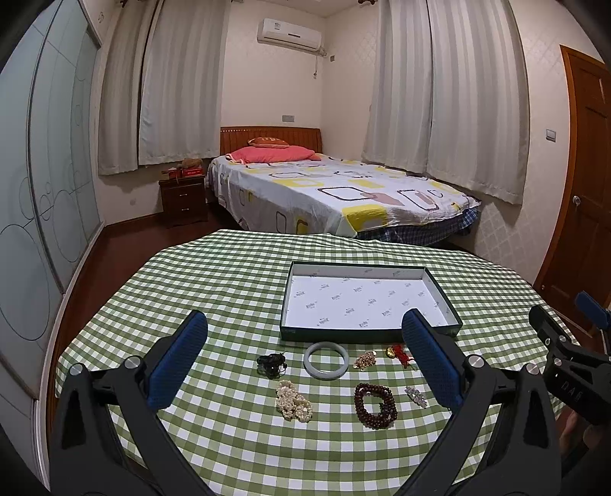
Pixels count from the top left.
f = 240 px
Who is nearer to the camera, the silver clip @ x=416, y=396 or the bed @ x=336, y=198? silver clip
Depth to the red-and-gold charm @ x=399, y=353, please. [cm] Number only. 32.9
What's the difference between how far the nightstand @ x=183, y=203 is and how far the green checked table @ x=229, y=290 is from the camera in cm? Number only. 154.4
distance camera the surface at x=155, y=100
[cm] Number only. 161.5
Guess how far the surface at x=252, y=275 is from the lens. [cm] Number only. 53.6
How far does the camera sit from the surface at x=427, y=107 in cm? Number only. 156.5
Give the depth of the surface at x=438, y=406 relative to the camera. [cm] Number only. 23.4
Give me the direct distance from the red-and-gold charm @ x=399, y=353 to the silver clip @ x=416, y=396. [cm] Number only. 8.3
